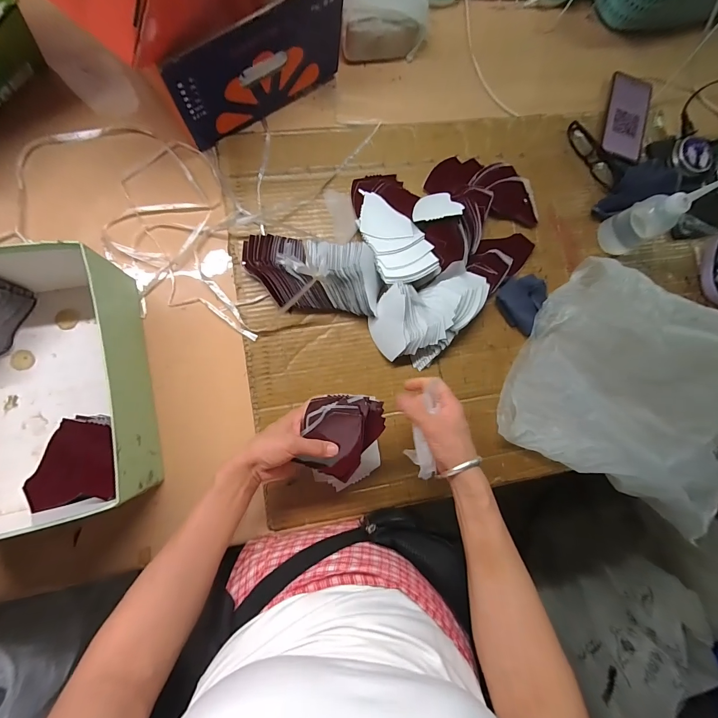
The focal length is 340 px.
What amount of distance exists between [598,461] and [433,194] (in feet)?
1.588

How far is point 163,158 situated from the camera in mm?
520

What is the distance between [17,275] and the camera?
448mm

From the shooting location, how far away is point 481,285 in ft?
1.734

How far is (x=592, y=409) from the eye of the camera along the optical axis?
526 millimetres

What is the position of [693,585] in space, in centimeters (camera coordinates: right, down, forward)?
(107.5, 72.7, 110.3)

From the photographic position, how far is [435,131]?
1.894 feet

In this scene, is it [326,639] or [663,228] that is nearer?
[326,639]

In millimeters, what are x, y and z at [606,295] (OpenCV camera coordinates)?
(360, -93, 500)

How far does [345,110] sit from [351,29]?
0.344 ft

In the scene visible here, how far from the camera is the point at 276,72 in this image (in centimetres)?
49.4

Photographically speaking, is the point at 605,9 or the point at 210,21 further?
the point at 605,9

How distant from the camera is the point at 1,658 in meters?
0.501

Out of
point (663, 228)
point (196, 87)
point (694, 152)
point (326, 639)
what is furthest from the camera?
point (694, 152)

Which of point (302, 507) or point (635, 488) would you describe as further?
point (635, 488)

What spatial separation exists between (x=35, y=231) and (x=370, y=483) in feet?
1.996

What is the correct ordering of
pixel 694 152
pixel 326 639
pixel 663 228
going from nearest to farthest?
pixel 326 639 → pixel 663 228 → pixel 694 152

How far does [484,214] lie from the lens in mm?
547

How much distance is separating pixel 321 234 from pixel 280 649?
1.653ft

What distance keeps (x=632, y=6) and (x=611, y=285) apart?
0.541 m

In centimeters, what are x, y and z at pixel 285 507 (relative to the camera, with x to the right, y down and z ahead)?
(-10.5, 21.0, 48.6)

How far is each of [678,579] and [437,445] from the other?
130.5cm

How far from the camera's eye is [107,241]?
498mm
